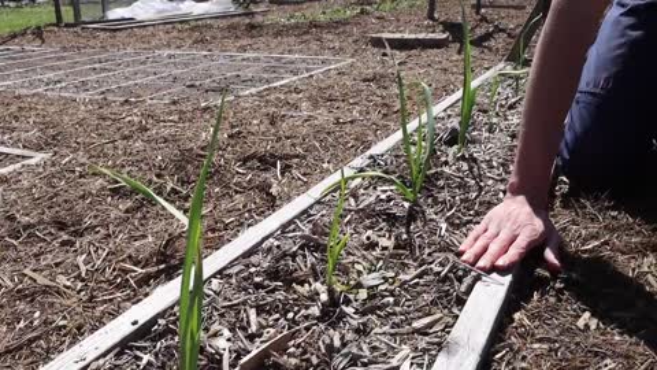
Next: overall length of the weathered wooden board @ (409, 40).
0.34 m.

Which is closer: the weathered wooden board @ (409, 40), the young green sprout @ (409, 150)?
The young green sprout.

